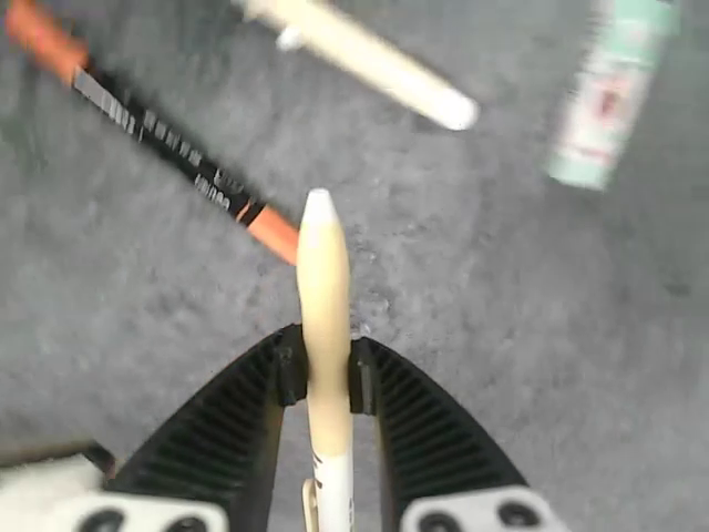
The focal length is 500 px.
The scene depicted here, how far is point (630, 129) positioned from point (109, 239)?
0.218 meters

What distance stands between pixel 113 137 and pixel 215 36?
0.057 metres

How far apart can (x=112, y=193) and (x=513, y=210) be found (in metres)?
0.167

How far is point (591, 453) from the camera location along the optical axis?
0.267 m

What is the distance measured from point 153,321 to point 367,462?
0.437ft

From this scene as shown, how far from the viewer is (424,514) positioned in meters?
0.078

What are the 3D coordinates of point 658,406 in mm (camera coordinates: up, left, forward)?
(-73, -156, 254)

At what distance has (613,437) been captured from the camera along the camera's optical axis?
262 mm

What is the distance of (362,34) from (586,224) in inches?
4.75

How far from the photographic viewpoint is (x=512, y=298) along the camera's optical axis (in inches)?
8.99

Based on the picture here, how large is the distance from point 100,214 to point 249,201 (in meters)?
0.065

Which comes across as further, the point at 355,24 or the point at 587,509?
the point at 587,509

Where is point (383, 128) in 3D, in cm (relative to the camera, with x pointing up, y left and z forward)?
(5.3, -1.4, 19.7)

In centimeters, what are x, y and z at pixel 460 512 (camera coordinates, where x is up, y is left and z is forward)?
(-3.8, -1.7, 7.7)

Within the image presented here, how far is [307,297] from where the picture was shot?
12.5 centimetres

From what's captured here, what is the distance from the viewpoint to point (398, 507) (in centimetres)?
8.1

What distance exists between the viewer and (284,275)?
8.78 inches

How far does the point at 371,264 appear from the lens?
0.725 feet

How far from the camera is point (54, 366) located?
24.2cm

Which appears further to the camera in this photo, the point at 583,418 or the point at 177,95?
the point at 583,418
